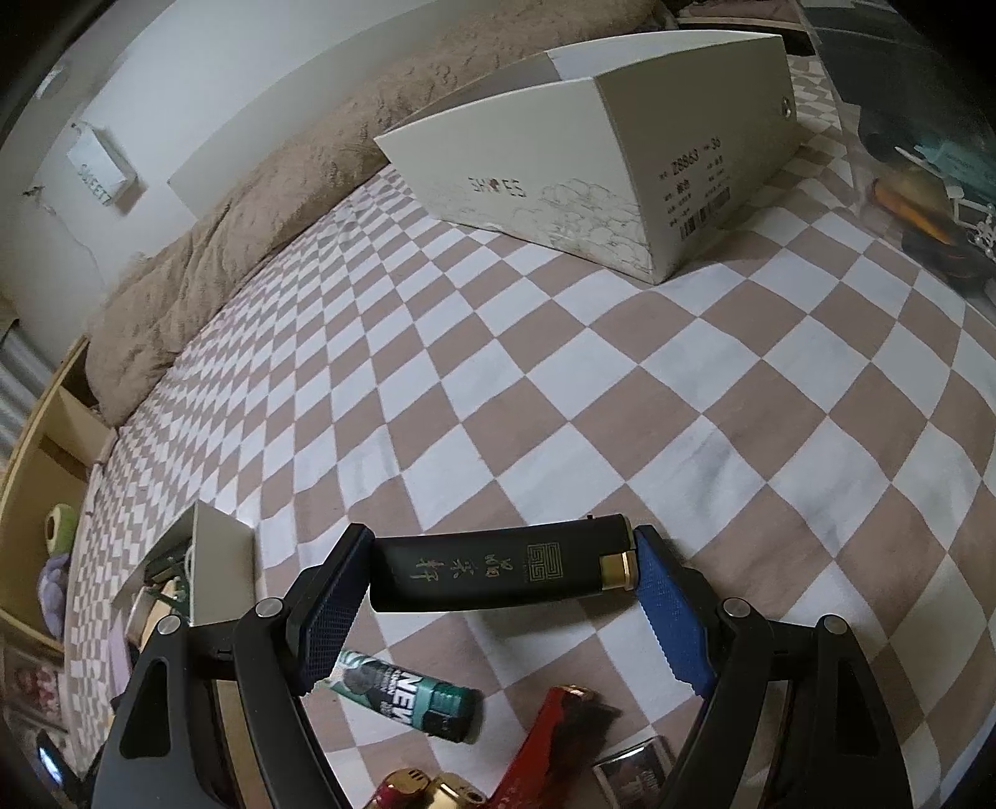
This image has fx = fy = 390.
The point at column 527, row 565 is 3.0 centimetres above the bed.
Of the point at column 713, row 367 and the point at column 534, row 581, the point at column 713, row 367 is lower.
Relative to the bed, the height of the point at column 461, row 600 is 3.6 centimetres.
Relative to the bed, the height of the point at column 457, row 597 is 3.7 centimetres.
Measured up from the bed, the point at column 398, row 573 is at 4.5 centimetres.
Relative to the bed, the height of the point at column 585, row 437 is 0.0 centimetres.
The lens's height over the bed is 13.0 centimetres.
